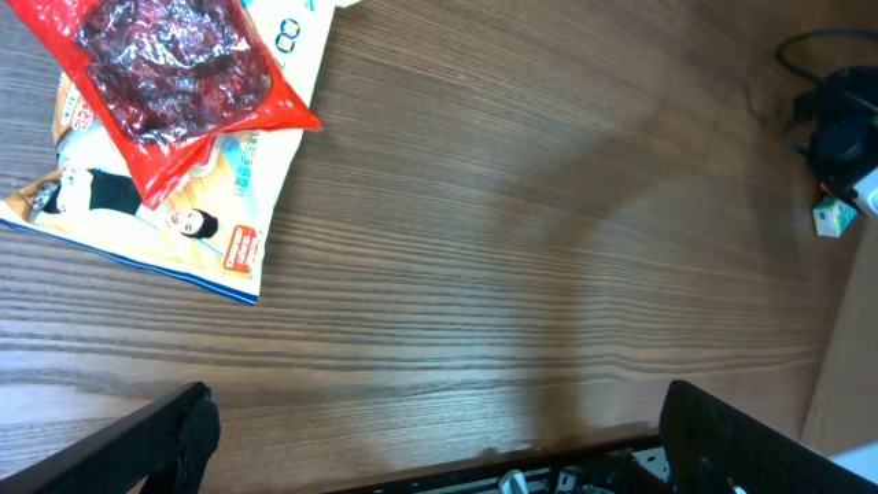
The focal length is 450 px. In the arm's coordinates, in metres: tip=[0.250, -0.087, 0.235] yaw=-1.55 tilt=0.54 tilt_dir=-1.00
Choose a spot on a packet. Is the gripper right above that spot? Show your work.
Packet: pixel (196, 239)
Where the gripper would land: (275, 236)
Gap right in the picture ~ -0.048 m
Gap up in the picture ~ 0.008 m
Picture right, in the arm's axes = (cos(yaw), sin(yaw)) = (cos(-1.55), sin(-1.55)) = (0.021, -1.000)
Picture up, in the arm's axes = (-sin(yaw), cos(yaw)) = (1.000, 0.021)
Move = gap right * picture right + gap up * picture up = -0.048 * (0.021, -1.000) + 0.008 * (1.000, 0.021) = (0.007, 0.048) m
Goal = tip + move = (0.250, -0.087) + (0.007, 0.048) = (0.257, -0.039) m
Distance to move = sqrt(0.007**2 + 0.048**2) = 0.049 m
Lined up (within 0.02 m)? 0.049 >= 0.02, so no
